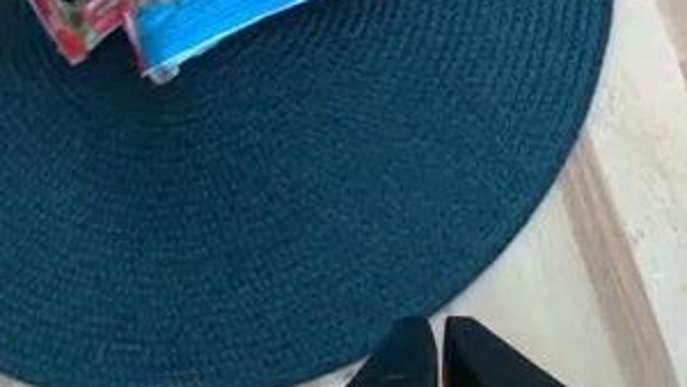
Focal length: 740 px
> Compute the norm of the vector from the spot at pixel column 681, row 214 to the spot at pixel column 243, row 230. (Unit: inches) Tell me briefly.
Best guess: 7.0 inches.
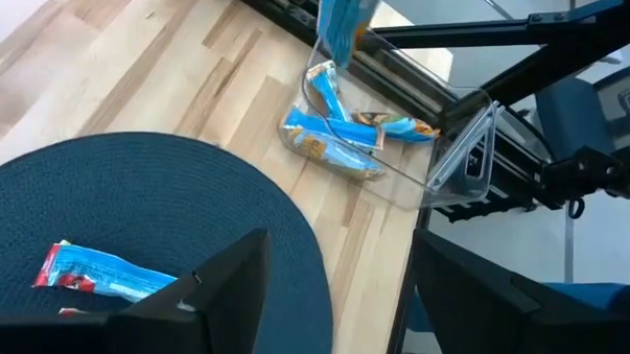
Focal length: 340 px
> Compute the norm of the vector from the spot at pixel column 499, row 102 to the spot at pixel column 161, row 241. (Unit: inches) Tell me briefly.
Best guess: 17.9 inches.
